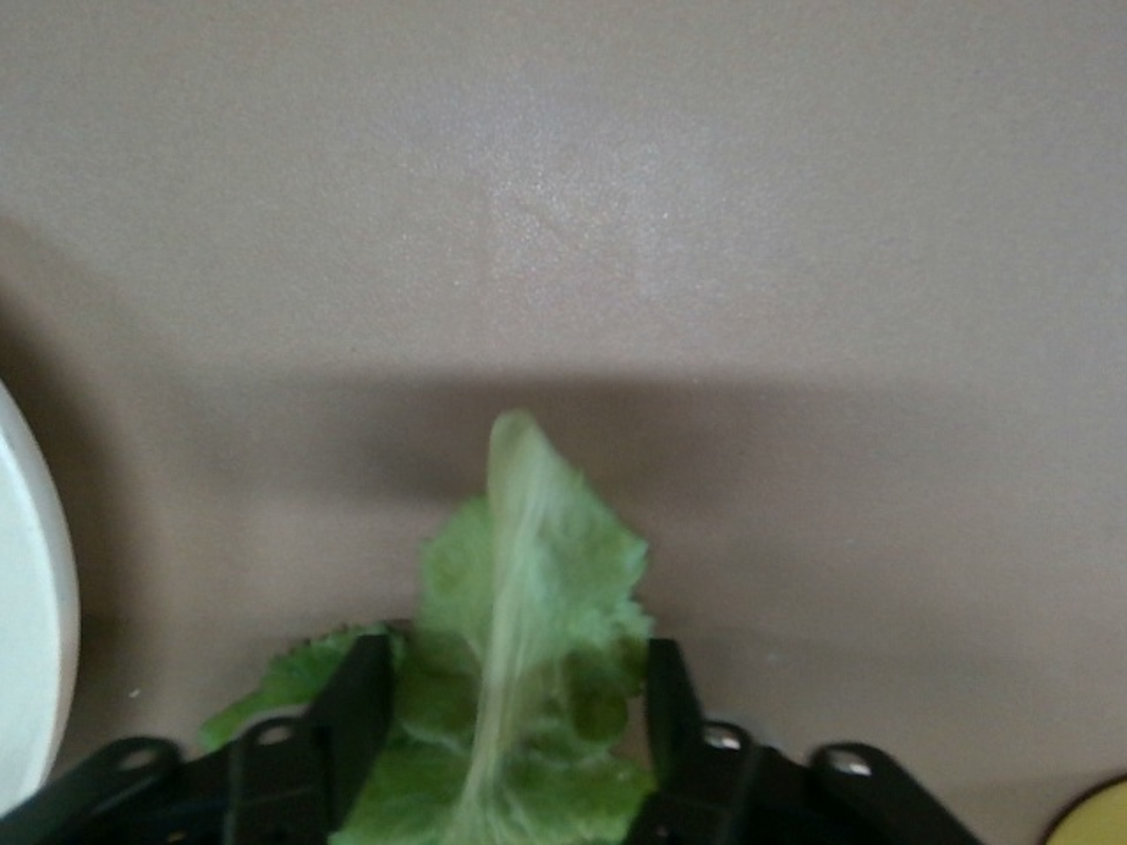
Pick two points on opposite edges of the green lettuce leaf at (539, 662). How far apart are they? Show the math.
Physical size ~ 5.2 cm
Opposite edges: (415, 624), (639, 693)
Size in pixels = sqrt((639 - 415)**2 + (693 - 624)**2) = 234 px
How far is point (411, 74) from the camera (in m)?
0.146
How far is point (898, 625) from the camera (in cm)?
16.2
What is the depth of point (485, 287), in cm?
15.3
